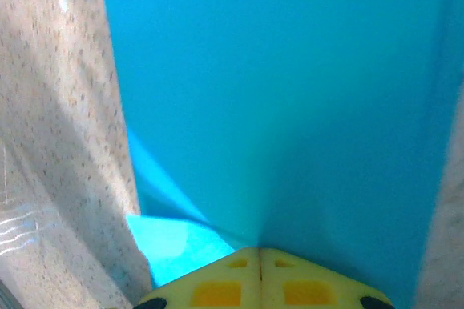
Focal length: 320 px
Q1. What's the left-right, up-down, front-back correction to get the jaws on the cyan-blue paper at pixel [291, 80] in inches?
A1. right by 0.3 inches / up by 2.1 inches / forward by 0.2 inches

